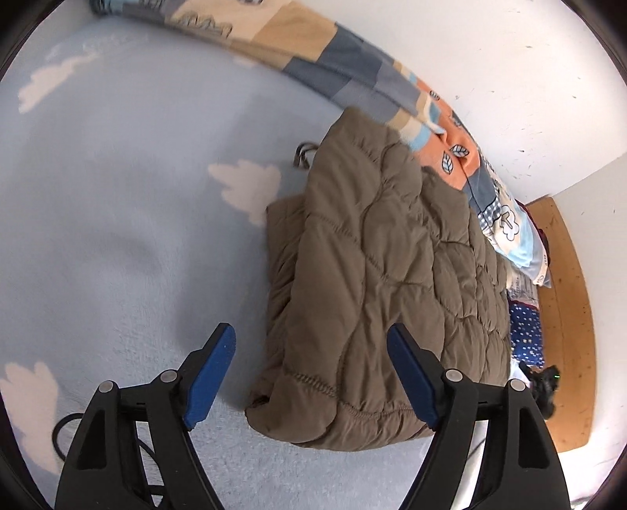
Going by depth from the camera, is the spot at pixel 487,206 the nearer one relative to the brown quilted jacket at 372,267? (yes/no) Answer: No.
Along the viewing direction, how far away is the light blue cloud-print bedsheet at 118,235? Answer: 138mm.
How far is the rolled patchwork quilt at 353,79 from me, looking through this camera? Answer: 334mm.
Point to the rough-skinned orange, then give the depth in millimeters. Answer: I can't spot any rough-skinned orange.
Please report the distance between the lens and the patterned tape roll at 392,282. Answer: There isn't a patterned tape roll in this view.
